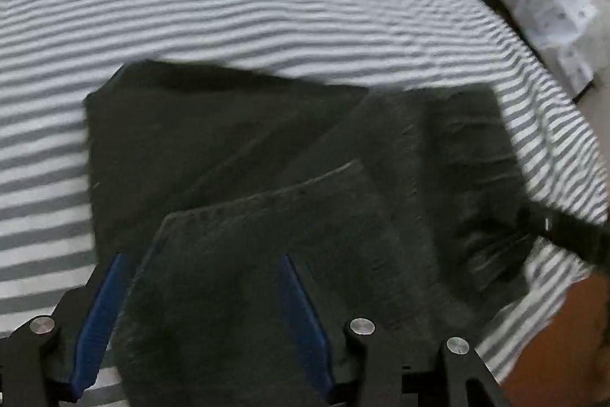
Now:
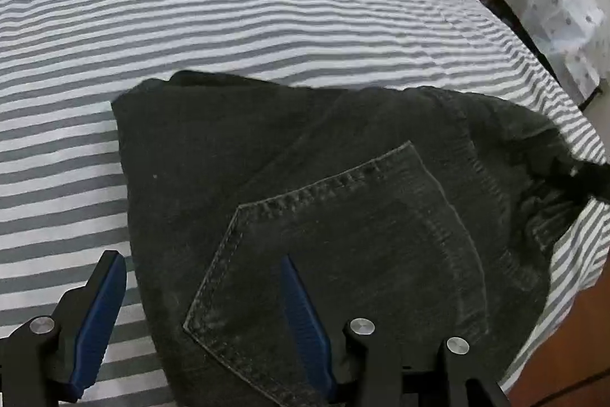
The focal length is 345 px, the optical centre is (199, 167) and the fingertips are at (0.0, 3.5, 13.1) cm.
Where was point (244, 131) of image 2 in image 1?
[221, 122]
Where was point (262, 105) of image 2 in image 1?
[240, 96]
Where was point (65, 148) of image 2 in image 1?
[45, 137]
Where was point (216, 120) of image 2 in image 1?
[192, 111]
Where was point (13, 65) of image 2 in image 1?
out of view
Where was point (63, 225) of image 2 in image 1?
[44, 213]
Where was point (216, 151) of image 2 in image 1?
[190, 143]
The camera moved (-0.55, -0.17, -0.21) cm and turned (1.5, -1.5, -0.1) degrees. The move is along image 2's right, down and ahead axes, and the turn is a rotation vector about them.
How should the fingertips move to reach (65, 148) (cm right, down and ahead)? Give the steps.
Match in image 1: (45, 137)
Lens distortion: small
Corrected for the turn = (45, 137) rotated by (-1.5, 1.5, 0.1) degrees = (56, 146)
Shift in x = 56 - 65 = -9 px, too small to triangulate
Depth ≈ 20.3 cm
Right of the camera ≈ -8.4 cm
Down from the camera ≈ -1.2 cm
From the fingertips = (right, down, depth) - fingertips = (-8.4, -1.2, 20.3) - (0.0, 3.5, 13.1) = (-8.4, -4.7, 7.2) cm
Between the fingers? no
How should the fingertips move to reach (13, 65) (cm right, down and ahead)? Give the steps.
Match in image 1: out of view, so can't triangulate
Depth ≈ 24.5 cm
Right of the camera ≈ -15.4 cm
Down from the camera ≈ -8.5 cm
From the fingertips = (right, down, depth) - fingertips = (-15.4, -8.5, 24.5) - (0.0, 3.5, 13.1) = (-15.4, -12.0, 11.4) cm
Between the fingers? no
